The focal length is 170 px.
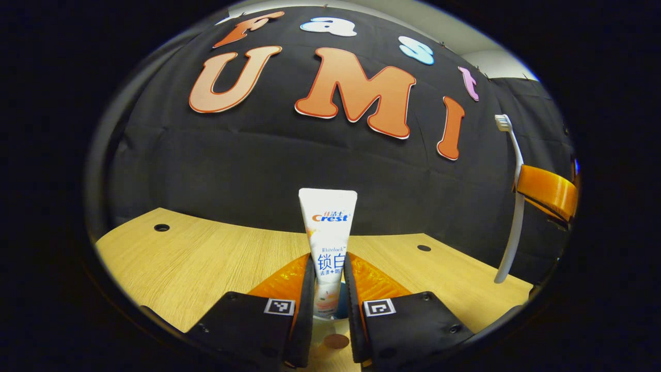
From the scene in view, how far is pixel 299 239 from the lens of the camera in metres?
0.51

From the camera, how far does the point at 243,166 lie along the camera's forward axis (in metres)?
0.45

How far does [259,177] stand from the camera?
466mm

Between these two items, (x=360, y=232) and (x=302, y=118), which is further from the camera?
(x=360, y=232)

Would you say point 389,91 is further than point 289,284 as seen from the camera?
Yes

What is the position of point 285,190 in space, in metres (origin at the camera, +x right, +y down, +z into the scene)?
(-0.138, 0.007, 0.493)

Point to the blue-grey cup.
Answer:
(340, 312)

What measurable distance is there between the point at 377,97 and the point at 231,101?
0.47 metres

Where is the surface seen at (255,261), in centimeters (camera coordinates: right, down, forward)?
(-18.5, 20.5, 34.4)

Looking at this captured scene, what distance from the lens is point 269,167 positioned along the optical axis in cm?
46.3

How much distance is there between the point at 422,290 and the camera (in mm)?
282

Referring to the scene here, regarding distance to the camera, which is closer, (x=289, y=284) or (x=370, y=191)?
(x=289, y=284)

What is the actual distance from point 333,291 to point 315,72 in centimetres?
58.5

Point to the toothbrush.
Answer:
[516, 219]

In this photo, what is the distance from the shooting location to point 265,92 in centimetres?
39.0

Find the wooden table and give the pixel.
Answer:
(196,258)

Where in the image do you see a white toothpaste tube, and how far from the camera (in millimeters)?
(328,232), 118 millimeters

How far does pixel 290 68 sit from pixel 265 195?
472 mm

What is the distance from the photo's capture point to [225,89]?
359 mm

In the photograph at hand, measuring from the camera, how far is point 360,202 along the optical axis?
55.1 centimetres

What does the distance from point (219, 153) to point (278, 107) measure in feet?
0.80
